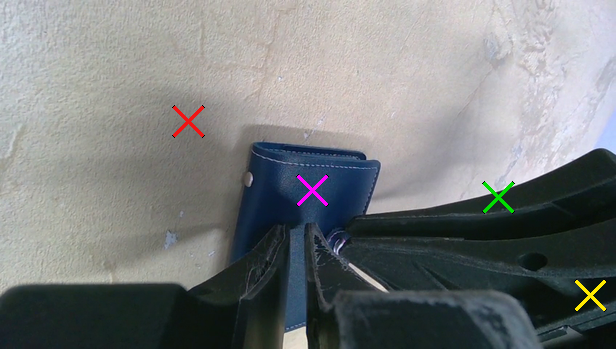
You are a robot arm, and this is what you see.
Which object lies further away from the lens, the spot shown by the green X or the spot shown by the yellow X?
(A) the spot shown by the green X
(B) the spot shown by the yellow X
(A)

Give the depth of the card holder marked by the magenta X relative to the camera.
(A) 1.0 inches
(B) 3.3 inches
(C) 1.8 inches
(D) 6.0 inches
(D)

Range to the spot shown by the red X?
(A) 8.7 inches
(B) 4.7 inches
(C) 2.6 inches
(B)

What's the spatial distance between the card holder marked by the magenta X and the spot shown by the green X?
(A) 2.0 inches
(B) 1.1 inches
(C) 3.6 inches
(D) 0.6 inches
(C)

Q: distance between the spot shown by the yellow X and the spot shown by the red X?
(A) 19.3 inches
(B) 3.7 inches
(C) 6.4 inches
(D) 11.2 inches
(C)

